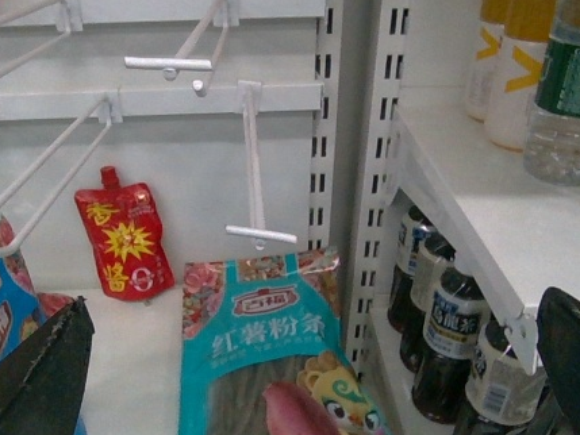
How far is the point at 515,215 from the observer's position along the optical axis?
41.4cm

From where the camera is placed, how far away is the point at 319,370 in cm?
52.8

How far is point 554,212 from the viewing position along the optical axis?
0.419 metres

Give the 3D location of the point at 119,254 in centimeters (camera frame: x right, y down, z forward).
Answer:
(-20.8, 4.6, 65.5)

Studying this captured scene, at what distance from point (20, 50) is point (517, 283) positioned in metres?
0.493

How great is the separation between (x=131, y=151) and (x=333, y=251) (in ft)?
0.917

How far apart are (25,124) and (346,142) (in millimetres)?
367

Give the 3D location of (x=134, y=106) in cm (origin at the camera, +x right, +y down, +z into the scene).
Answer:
(-16.1, -11.5, 55.4)

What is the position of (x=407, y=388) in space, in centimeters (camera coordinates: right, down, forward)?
(13.6, 20.0, 64.4)

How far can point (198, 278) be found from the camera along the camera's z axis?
685mm

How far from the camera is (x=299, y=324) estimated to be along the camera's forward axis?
0.579 m

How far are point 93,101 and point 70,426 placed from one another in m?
0.506

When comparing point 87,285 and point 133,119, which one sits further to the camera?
point 87,285

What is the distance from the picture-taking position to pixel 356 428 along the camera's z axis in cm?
48.3

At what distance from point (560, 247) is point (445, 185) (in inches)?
4.15

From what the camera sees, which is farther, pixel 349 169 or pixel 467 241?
pixel 349 169

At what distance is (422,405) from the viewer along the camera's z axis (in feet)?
1.992

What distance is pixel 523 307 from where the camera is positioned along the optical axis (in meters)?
0.326

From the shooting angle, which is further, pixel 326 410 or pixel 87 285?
pixel 87 285

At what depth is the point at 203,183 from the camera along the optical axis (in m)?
0.644

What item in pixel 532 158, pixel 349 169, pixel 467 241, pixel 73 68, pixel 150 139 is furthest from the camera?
pixel 349 169

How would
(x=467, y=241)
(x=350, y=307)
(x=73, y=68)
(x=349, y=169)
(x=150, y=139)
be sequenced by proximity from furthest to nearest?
(x=350, y=307) → (x=349, y=169) → (x=150, y=139) → (x=73, y=68) → (x=467, y=241)

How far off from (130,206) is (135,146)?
0.074 meters
